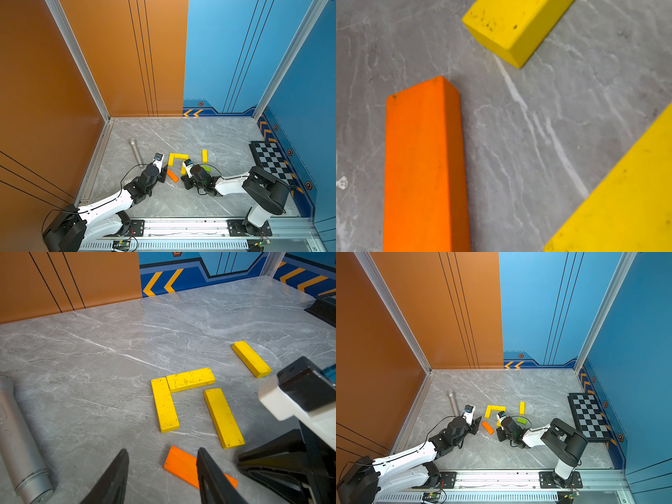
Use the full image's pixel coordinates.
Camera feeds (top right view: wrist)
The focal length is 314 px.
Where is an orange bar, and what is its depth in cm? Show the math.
Location: (426, 215)
Opposite edges: (384, 213), (468, 207)
Size in the image = √((468 − 384)² + (213 − 207)²) = 84 px
Real size ≈ 3.1 cm
Depth = focal length × real size ÷ size in the image = 314 × 3.1 ÷ 84 = 11.6 cm
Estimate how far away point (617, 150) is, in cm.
10.9
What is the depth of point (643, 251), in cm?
8.4
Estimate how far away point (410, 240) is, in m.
0.111
